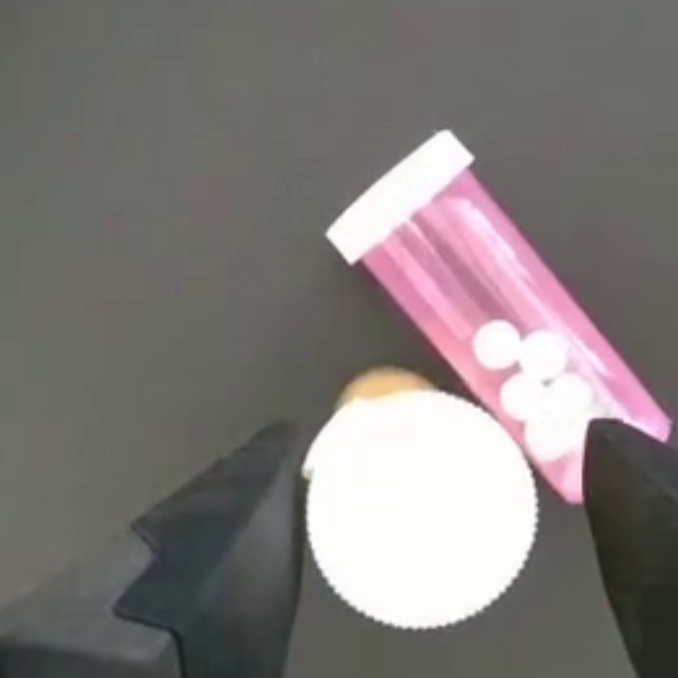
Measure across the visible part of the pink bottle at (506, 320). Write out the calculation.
Actual size ~ 2.1 cm
Endpoints: (452, 363), (557, 281)
Apparent size = sqrt((557 - 452)**2 + (363 - 281)**2) = 133 px
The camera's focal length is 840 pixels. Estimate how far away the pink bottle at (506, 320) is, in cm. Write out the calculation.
Distance = focal length * actual size / apparent size = 840 * 2.1 / 133 = 13.3 cm
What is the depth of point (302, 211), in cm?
15.7
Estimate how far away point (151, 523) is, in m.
0.08
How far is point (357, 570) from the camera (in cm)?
9.2
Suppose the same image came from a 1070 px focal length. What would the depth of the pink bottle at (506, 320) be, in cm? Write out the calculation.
Distance = focal length * actual size / apparent size = 1070 * 2.1 / 133 = 16.9 cm
